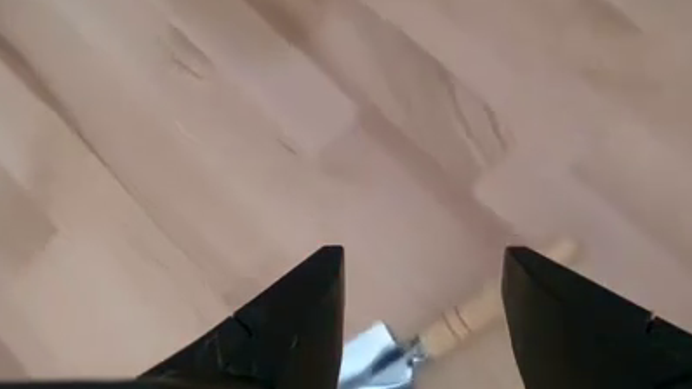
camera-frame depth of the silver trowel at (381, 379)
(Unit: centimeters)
Roughly 29.2 centimeters from the viewpoint.

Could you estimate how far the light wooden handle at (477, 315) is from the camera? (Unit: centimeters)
About 28.6 centimeters from the camera.

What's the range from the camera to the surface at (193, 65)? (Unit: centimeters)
35.5 centimeters, roughly.

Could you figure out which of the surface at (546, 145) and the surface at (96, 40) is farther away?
It would be the surface at (96, 40).

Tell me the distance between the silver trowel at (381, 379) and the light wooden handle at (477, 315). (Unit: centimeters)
roughly 5.9 centimeters

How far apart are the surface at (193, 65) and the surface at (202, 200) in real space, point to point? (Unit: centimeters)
It comes to 8.7 centimeters.

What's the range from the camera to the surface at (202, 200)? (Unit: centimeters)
I'd estimate 33.7 centimeters.

